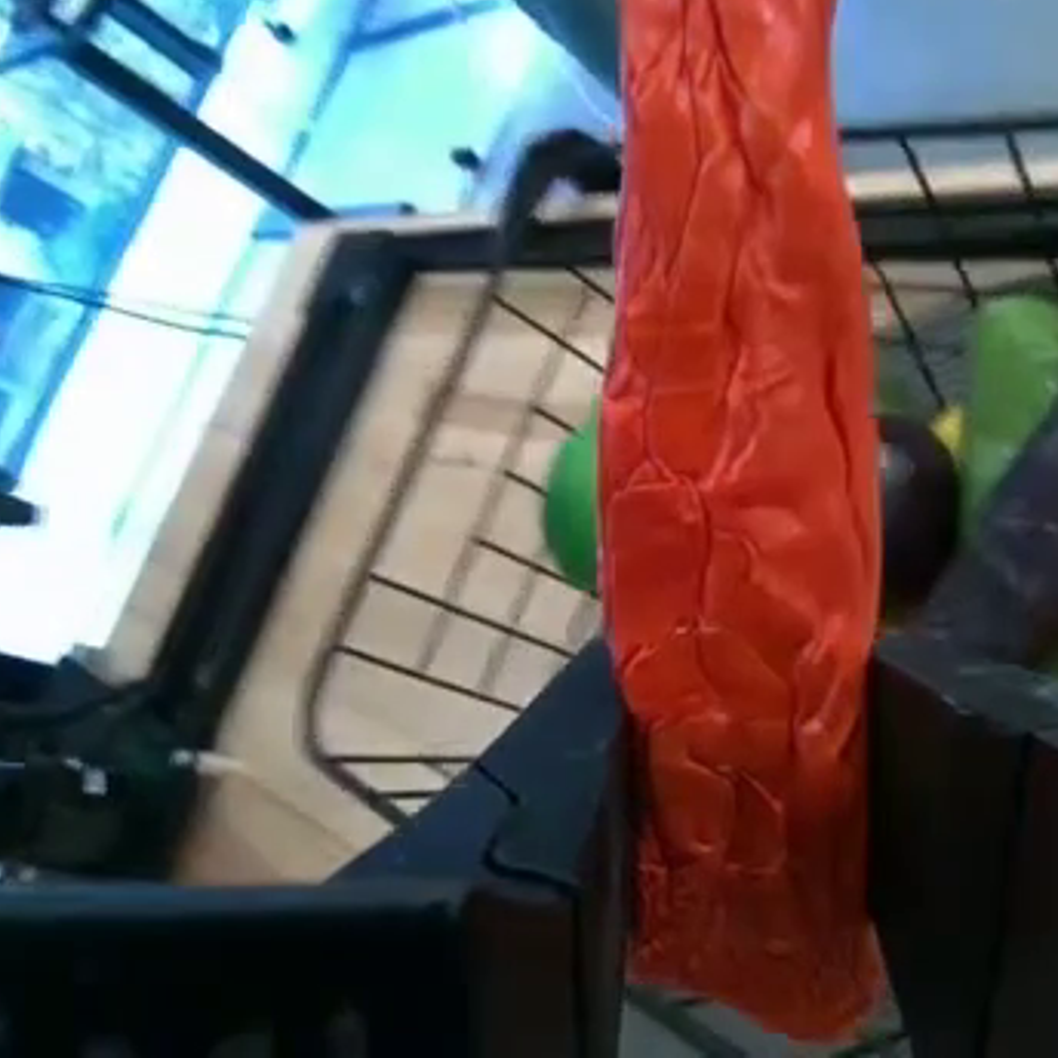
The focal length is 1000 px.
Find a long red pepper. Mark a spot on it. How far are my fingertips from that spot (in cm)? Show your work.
Where the fingertips would meet: at (734, 677), depth ≈ 10.9 cm
Long red pepper: at (736, 475), depth ≈ 8.3 cm
Ahead = object depth - fingertip depth = 8.3 - 10.9 = -2.6 cm
Right of the fingertips ≈ -0.2 cm
Down from the fingertips ≈ -2.1 cm
Distance = √(ahead² + right² + down²) = √((-2.6)² + (-0.2)² + (-2.1)²) = 3.3 cm
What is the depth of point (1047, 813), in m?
0.062
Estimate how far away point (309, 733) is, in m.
0.515
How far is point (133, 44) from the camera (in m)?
2.498
